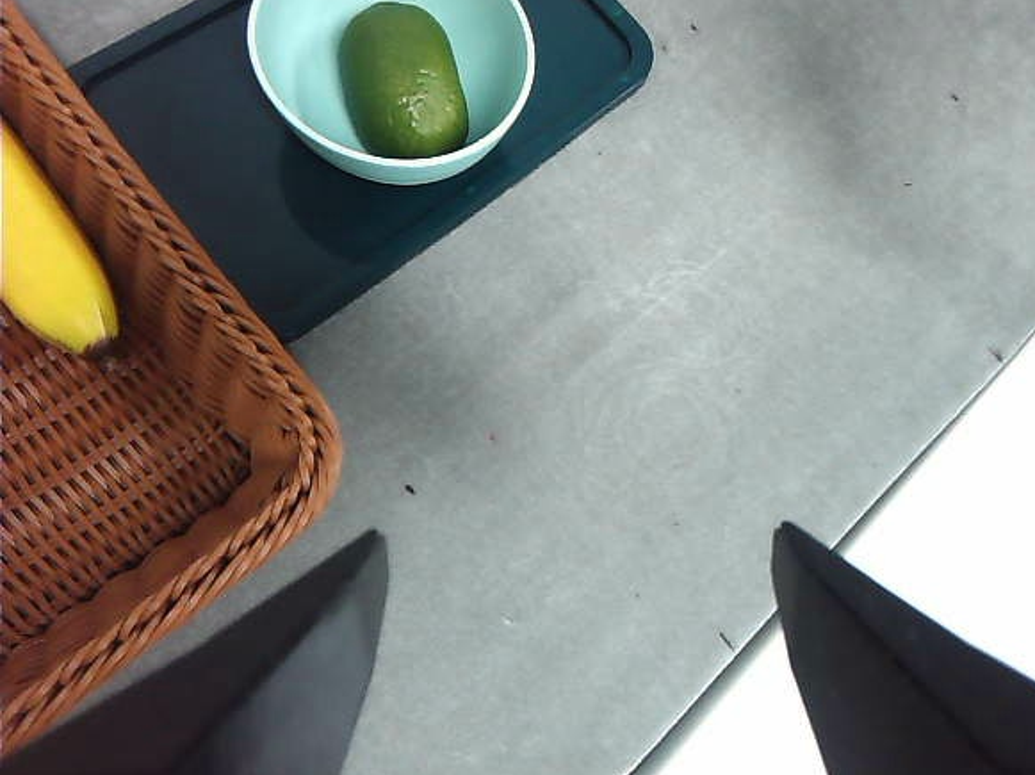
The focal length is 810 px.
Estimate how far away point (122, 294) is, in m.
0.339
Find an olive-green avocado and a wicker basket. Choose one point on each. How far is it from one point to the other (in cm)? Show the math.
Olive-green avocado: at (405, 100), depth ≈ 36.2 cm
Wicker basket: at (164, 465), depth ≈ 33.3 cm
Difference in the image plane ≈ 18.4 cm
Depth difference = 36.2 − 33.3 = 2.9 cm
Straight-line distance = √(difference in the image plane² + depth difference²) = √(18.4² + 2.9²) = 18.6 cm
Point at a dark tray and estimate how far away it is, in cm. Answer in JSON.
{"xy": [298, 230], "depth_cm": 38.0}
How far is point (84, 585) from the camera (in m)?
0.314
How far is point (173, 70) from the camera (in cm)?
38.9
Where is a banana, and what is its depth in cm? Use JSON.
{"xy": [54, 282], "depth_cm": 30.7}
